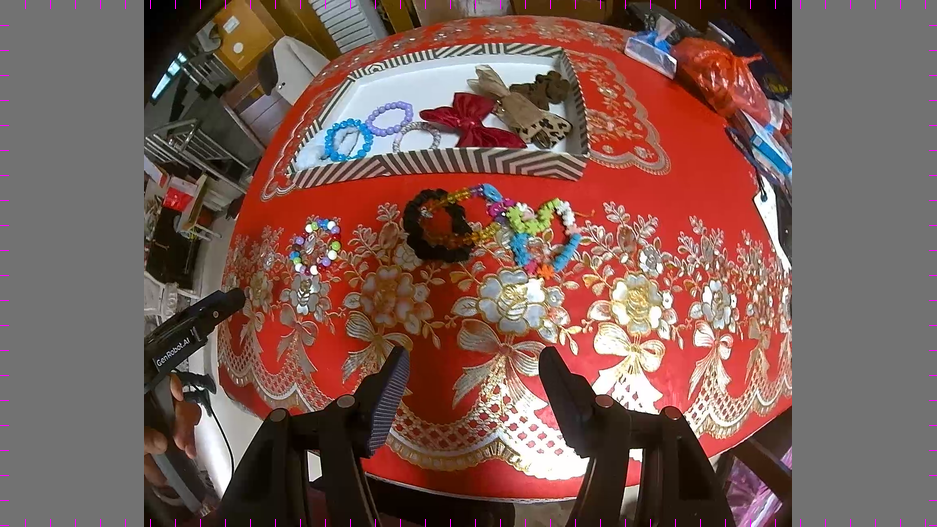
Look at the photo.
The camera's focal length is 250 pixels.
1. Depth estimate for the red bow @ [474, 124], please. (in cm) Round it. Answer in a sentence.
The distance between the camera and the red bow @ [474, 124] comes out to 20cm.
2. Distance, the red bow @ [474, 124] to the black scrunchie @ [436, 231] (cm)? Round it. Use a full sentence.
Going straight from the red bow @ [474, 124] to the black scrunchie @ [436, 231] covers 11cm.
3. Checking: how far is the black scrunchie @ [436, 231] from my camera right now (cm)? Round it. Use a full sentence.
The camera sees the black scrunchie @ [436, 231] at a depth of 20cm.
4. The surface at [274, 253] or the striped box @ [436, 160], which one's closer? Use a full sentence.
Comparing the striped box @ [436, 160] with the surface at [274, 253], the nearer to the camera is the striped box @ [436, 160].
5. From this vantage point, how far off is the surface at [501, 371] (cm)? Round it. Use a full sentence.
The image puts the surface at [501, 371] at a depth of 17cm.
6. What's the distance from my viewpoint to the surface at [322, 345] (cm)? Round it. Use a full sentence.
Seen from the camera, the surface at [322, 345] lies at a depth of 20cm.
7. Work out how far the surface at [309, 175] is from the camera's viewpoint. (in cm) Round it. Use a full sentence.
The estimated depth of the surface at [309, 175] from the camera is 22cm.
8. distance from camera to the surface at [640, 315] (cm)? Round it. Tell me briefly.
The depth of the surface at [640, 315] is 16cm.
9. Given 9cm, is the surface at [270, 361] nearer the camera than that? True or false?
false
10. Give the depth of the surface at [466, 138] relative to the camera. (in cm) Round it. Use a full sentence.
The image puts the surface at [466, 138] at a depth of 19cm.
